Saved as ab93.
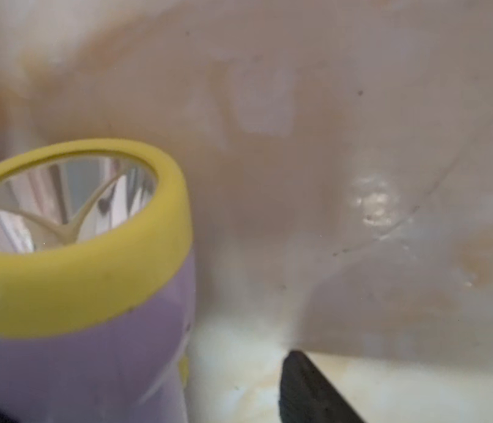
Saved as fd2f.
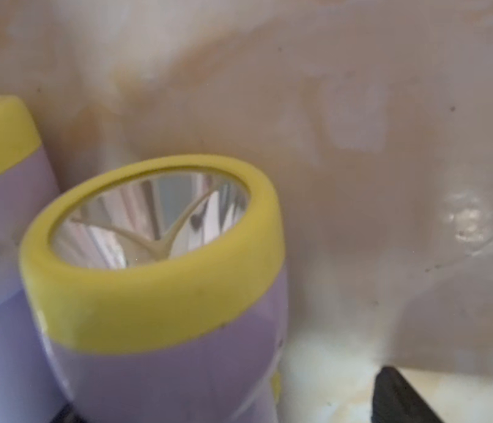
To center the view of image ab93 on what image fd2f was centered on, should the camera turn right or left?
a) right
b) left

b) left

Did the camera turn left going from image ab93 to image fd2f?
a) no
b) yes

b) yes

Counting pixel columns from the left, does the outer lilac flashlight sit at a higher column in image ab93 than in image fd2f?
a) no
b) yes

a) no

